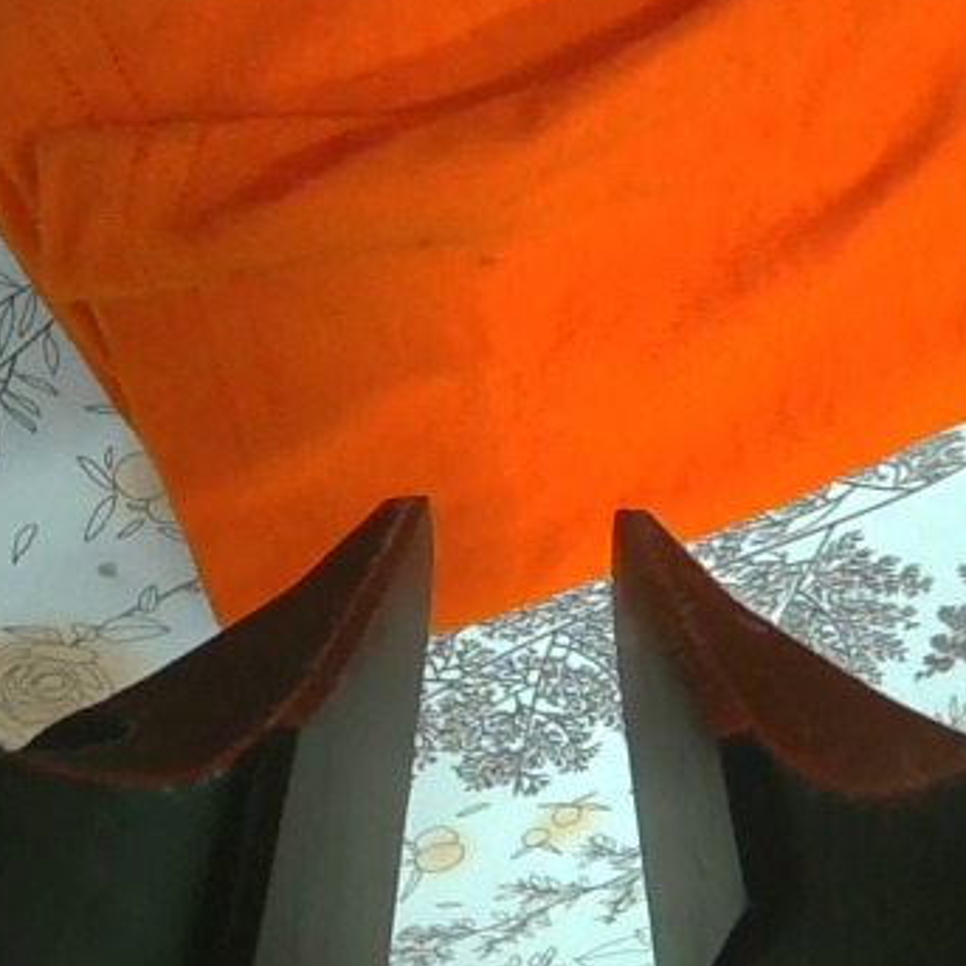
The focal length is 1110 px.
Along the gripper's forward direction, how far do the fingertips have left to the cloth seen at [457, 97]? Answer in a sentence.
Looking down the gripper's axis, the fingertips are behind the cloth seen at [457, 97] by 5.7 centimetres.

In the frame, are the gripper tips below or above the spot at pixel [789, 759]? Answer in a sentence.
The gripper tips appear above the spot at pixel [789, 759] in the frame.

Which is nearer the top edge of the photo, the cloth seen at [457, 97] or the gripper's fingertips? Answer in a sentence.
The cloth seen at [457, 97] is closer to the top edge than the gripper's fingertips.

